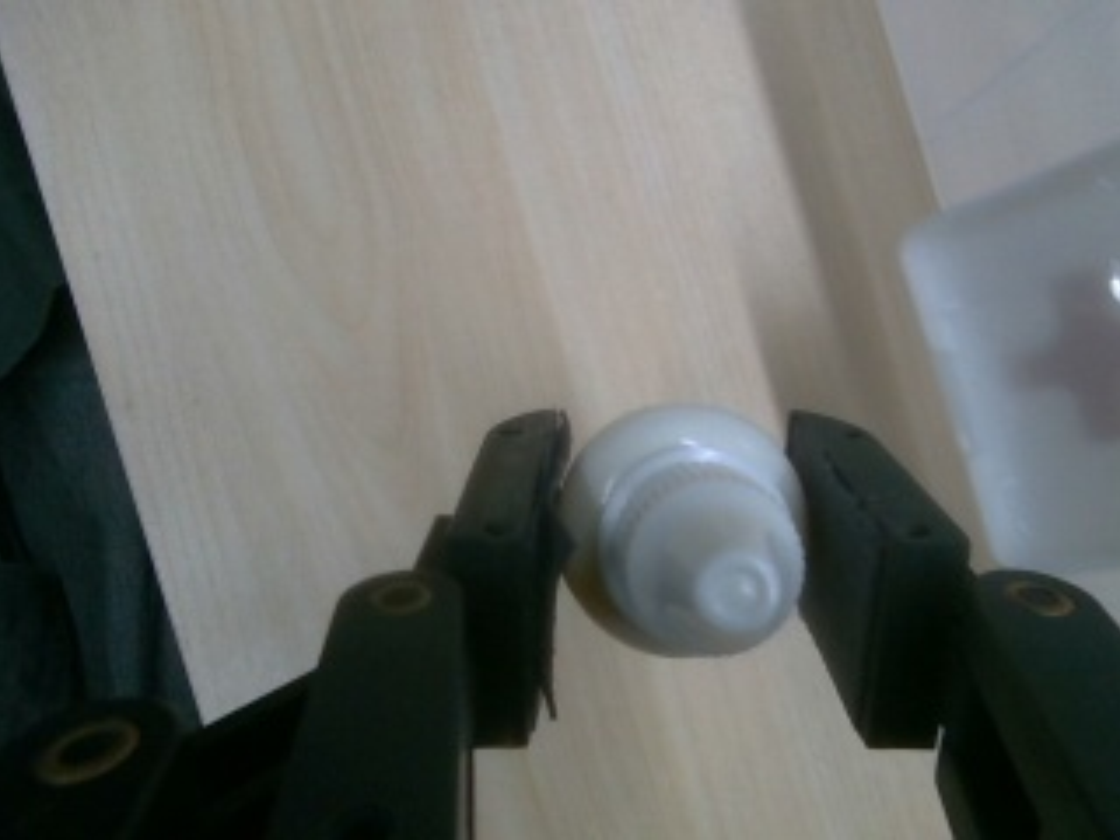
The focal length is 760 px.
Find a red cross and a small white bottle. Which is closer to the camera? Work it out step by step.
Red cross: at (1111, 344), depth ≈ 12.6 cm
Small white bottle: at (680, 495), depth ≈ 8.1 cm
Depths: 8.1 < 12.6
Answer: small white bottle
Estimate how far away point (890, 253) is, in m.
0.194
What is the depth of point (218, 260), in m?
0.182
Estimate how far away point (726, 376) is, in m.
0.192
